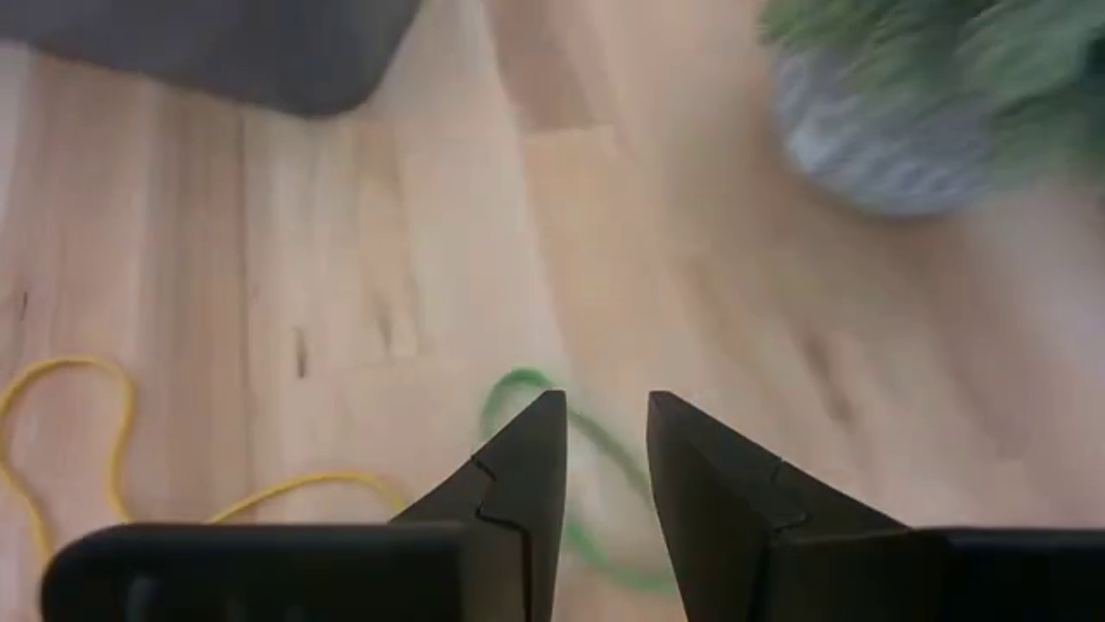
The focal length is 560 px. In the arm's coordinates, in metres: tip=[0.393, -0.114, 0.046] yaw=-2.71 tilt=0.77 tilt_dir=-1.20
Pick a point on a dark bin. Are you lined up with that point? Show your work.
Dark bin: at (289, 54)
Going straight down, the gripper lands at: (580, 463)
Gap right in the image ≈ -0.113 m
Gap up in the image ≈ 0.154 m
Image right, in the arm's axes = (cos(yaw), sin(yaw)) = (cos(-2.71), sin(-2.71)) = (-0.908, -0.418)
Image up, in the arm's axes = (-sin(yaw), cos(yaw)) = (0.418, -0.908)
Move = gap right * image right + gap up * image up = -0.113 * (-0.908, -0.418) + 0.154 * (0.418, -0.908) = (0.167, -0.093) m
New position = tip + move = (0.393, -0.114) + (0.167, -0.093) = (0.560, -0.207) m
Distance to move = sqrt(0.167^2 + (-0.093)^2) = 0.191 m
Lined up (within 0.02 m)? 0.191 >= 0.02, so no
